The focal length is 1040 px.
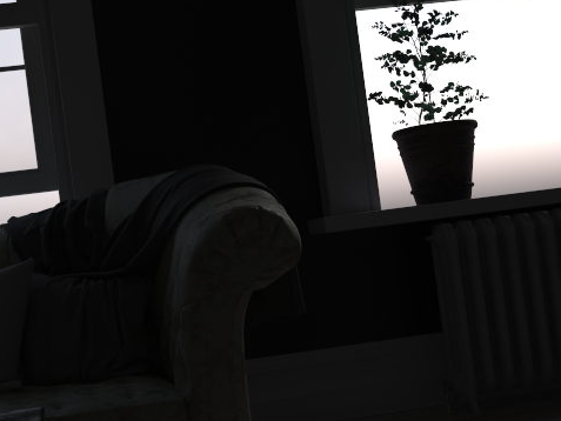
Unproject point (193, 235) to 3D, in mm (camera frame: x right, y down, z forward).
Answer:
(-258, 75, 3070)

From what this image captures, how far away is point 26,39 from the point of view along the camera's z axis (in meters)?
4.49

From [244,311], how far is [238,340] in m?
0.09

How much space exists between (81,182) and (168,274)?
3.80 feet

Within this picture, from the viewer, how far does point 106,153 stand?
14.6 ft

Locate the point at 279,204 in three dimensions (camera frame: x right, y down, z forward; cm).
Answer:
(-1, -2, 323)

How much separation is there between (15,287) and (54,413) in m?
0.69

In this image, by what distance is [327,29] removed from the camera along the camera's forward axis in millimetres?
4698

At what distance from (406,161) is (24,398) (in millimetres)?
2207

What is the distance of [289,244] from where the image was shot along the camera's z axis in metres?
3.02

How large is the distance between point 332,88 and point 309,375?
1.29 meters

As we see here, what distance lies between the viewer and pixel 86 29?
4461 millimetres

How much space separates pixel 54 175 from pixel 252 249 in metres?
1.75

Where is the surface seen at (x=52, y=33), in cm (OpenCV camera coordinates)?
(-99, -77, 448)

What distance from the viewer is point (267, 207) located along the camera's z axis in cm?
302

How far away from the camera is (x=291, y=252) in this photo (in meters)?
3.02

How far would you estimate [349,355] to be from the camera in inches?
187

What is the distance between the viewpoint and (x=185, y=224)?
3304mm
